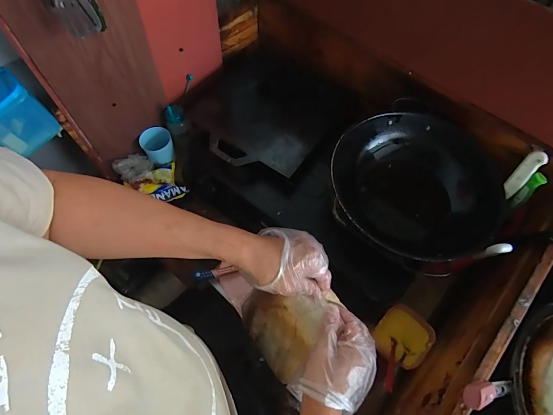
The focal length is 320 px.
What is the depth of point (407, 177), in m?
0.572
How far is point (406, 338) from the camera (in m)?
0.607
